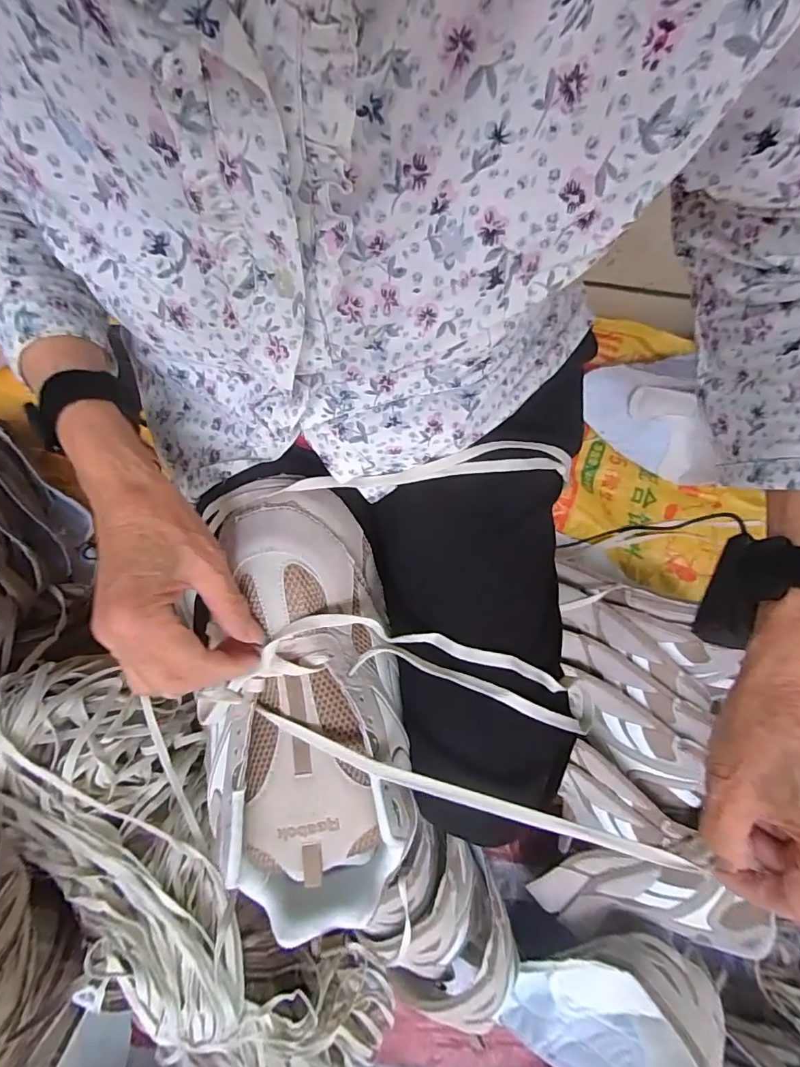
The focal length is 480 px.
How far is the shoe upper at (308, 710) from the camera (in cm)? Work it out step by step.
Opposite edges: (269, 478), (328, 933)
Actual span: about 31.2 cm
Span in pixels = sqrt((328 - 269)^2 + (933 - 478)^2) = 459 px
Distance = focal length * actual span / span in pixels = 480 * 31.2 / 459 = 32.6 cm
